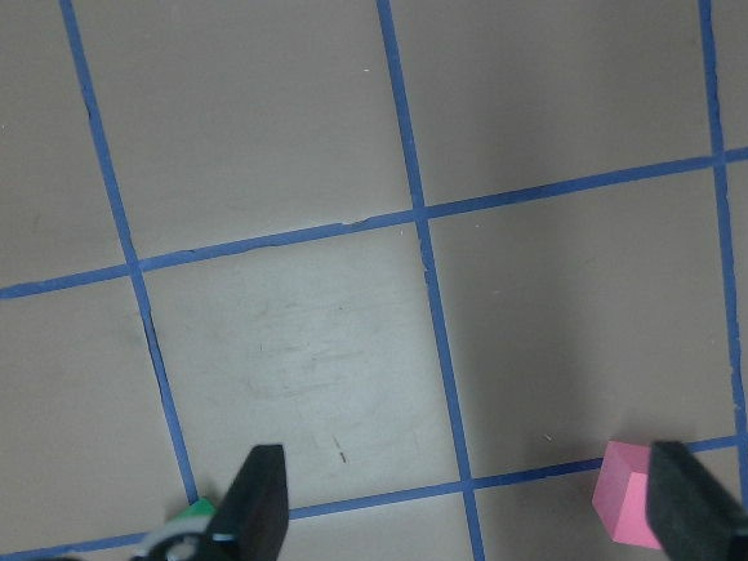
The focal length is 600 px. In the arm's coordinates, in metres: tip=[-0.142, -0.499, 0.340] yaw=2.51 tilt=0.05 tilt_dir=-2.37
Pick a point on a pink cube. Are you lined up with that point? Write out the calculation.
Pink cube: at (620, 495)
Spot straight below the gripper: (443, 290)
Offset right in the image ~ 0.133 m
Offset up in the image ~ -0.154 m
Image right, in the arm's axes = (cos(yaw), sin(yaw)) = (cos(2.51), sin(2.51)) = (-0.807, 0.590)
Image up, in the arm's axes = (-sin(yaw), cos(yaw)) = (-0.590, -0.807)
Move = offset right * image right + offset up * image up = 0.133 * (-0.807, 0.590) + (-0.154) * (-0.590, -0.807) = (-0.016, 0.203) m
New position = tip + move = (-0.142, -0.499) + (-0.016, 0.203) = (-0.158, -0.296) m
Length of the move = sqrt((-0.016)**2 + 0.203**2) = 0.204 m
Lined up (within 0.02 m)? 0.204 >= 0.02, so no
